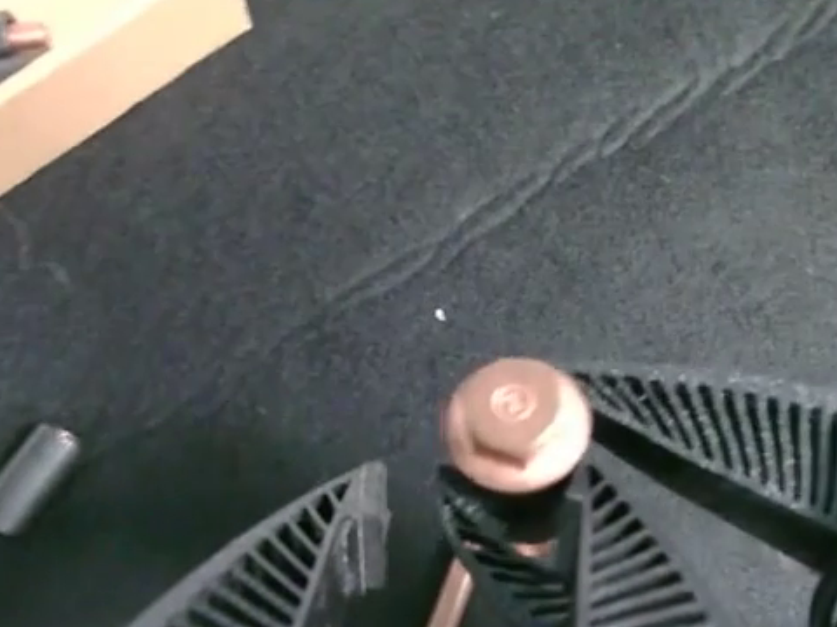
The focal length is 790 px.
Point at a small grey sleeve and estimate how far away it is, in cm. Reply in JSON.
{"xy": [27, 478], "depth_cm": 25.3}
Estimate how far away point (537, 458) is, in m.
0.114
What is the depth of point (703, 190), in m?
0.290
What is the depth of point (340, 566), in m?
0.117
